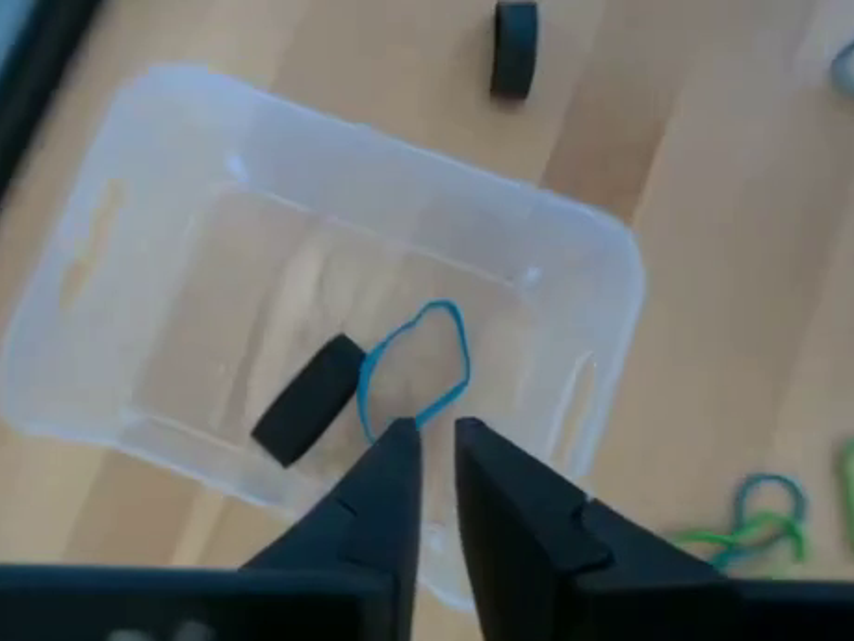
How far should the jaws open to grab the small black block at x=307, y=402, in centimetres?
Probably around 2.5 cm.
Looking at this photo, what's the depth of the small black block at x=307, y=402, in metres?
I'd say 0.256 m.
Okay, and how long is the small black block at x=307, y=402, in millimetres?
Maybe 60 mm.
